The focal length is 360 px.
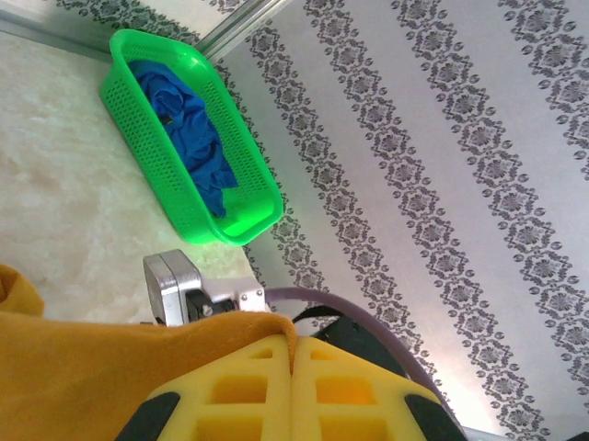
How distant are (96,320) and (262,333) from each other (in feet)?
1.357

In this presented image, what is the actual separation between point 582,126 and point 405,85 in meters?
0.270

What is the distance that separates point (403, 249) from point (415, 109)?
25.1 centimetres

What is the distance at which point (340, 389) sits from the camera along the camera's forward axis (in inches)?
2.85

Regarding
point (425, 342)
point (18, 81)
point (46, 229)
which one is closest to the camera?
point (46, 229)

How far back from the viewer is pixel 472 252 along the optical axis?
2.047 feet

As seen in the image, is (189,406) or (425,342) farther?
(425,342)

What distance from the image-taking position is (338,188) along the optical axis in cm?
71.1

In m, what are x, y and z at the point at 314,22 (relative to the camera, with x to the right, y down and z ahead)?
(0.049, -0.381, 0.680)

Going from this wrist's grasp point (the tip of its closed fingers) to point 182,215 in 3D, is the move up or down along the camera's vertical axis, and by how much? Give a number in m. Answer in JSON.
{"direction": "up", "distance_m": 0.047}

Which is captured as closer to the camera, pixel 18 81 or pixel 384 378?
pixel 384 378

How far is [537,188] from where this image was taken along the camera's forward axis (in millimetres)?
568

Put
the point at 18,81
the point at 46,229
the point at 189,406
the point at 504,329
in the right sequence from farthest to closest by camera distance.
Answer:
the point at 504,329 > the point at 18,81 > the point at 46,229 > the point at 189,406

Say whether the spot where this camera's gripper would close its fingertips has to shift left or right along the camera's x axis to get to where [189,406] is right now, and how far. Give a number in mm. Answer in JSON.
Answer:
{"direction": "left", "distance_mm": 17}

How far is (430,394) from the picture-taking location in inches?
2.55

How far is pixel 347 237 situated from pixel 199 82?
1.409 ft

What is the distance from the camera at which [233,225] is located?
69.6 cm

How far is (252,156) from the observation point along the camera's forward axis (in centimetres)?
74.4

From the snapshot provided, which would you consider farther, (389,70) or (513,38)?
(389,70)

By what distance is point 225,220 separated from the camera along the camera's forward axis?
2.315 feet

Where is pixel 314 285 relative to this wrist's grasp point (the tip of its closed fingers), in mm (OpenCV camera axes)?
(54, 96, 669)

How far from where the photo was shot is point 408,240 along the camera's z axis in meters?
0.668

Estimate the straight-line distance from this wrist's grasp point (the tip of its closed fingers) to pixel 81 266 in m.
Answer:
0.431

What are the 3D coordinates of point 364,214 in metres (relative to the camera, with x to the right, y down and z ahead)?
(0.147, -0.017, 0.695)

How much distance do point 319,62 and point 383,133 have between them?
0.184 meters

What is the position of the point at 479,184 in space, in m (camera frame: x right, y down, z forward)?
(0.320, -0.066, 0.604)

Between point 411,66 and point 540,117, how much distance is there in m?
0.217
